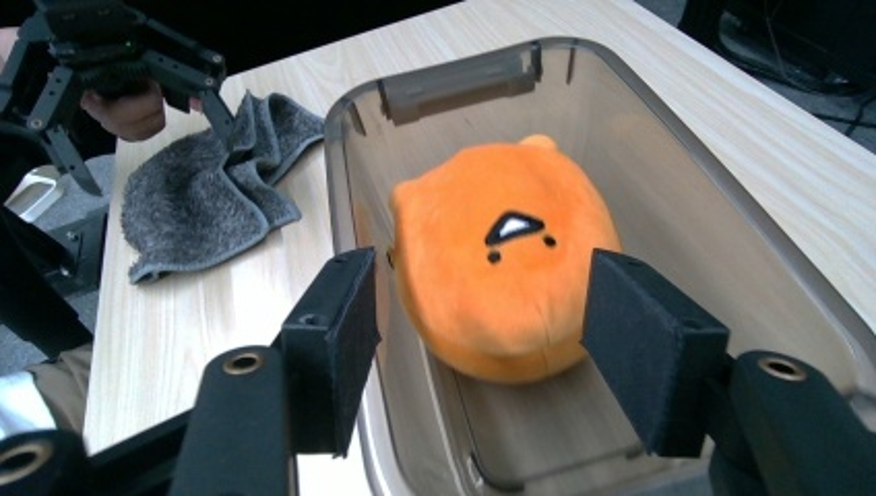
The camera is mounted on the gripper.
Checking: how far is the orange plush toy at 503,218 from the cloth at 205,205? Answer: 274 mm
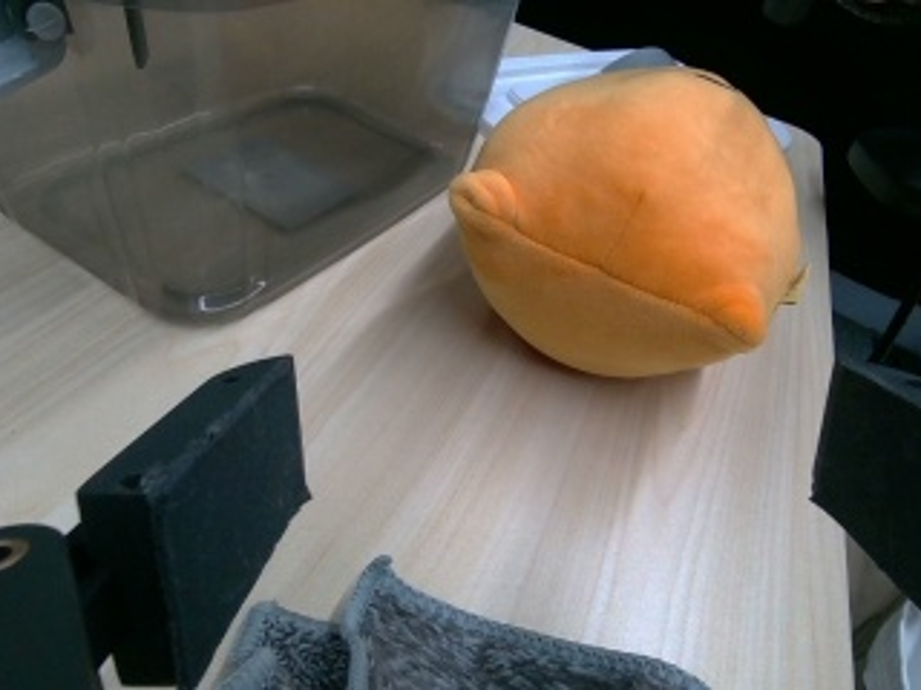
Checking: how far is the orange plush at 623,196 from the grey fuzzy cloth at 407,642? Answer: 141 mm
